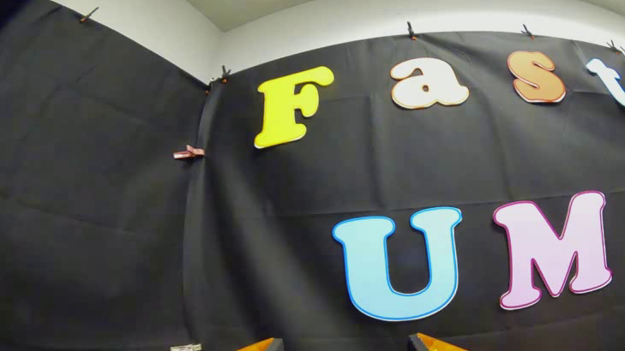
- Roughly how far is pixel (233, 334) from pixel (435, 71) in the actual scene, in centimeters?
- 113.4 cm
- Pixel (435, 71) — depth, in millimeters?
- 785 mm
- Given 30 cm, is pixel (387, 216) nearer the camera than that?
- no
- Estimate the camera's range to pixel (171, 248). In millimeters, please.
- 752 mm
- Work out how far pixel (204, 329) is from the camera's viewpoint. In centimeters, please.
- 66.6 cm
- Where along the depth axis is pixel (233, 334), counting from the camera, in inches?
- 25.9 in
